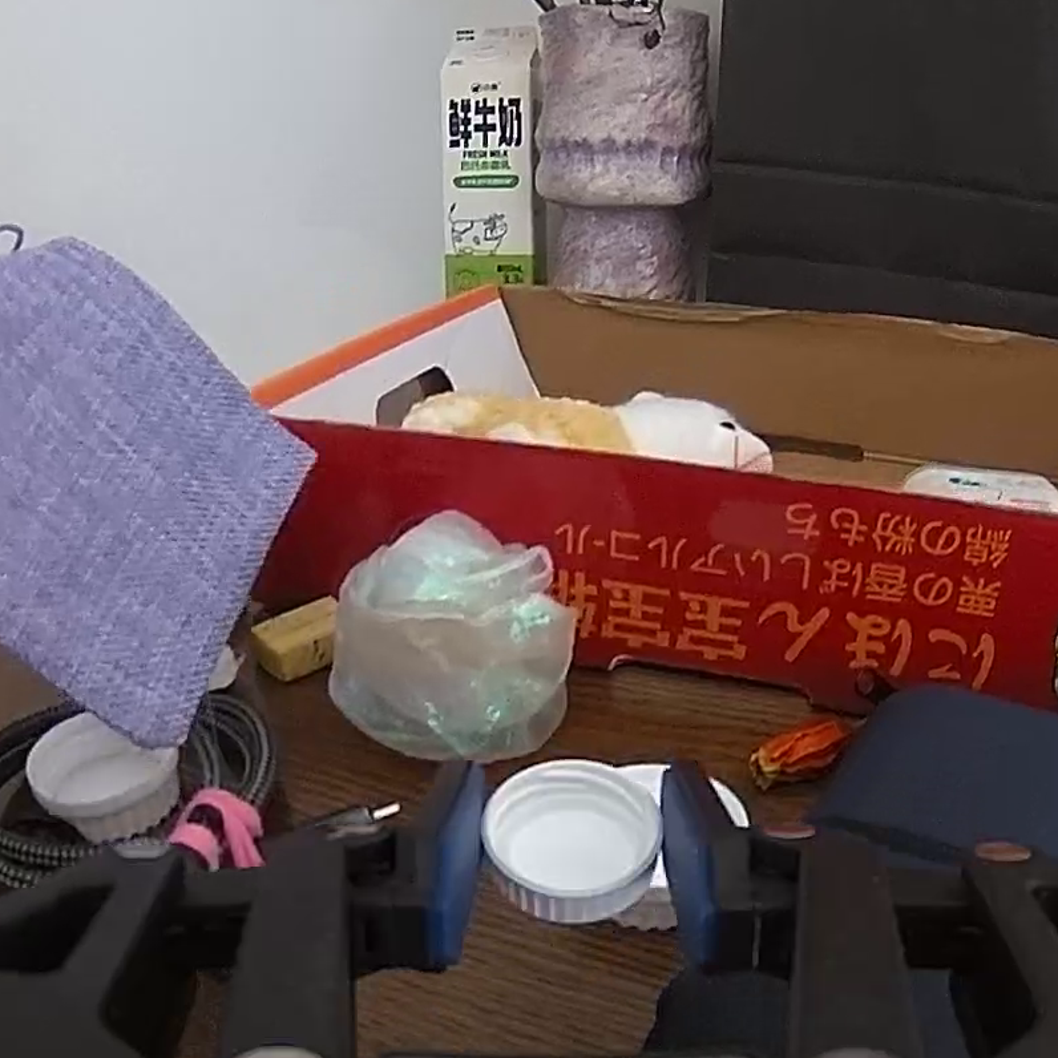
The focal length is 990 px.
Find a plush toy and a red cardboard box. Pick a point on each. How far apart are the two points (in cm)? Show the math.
Plush toy: at (662, 427), depth ~ 35.5 cm
Red cardboard box: at (810, 577), depth ~ 25.8 cm
Offset across the image ~ 6.0 cm
Depth offset = 35.5 - 25.8 = 9.7 cm
Distance = sqrt(offset across the image**2 + depth offset**2) = sqrt(6.0**2 + 9.7**2) = 11.4 cm
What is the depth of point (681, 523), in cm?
26.4
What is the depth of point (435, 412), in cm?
36.1
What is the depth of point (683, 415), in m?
0.37
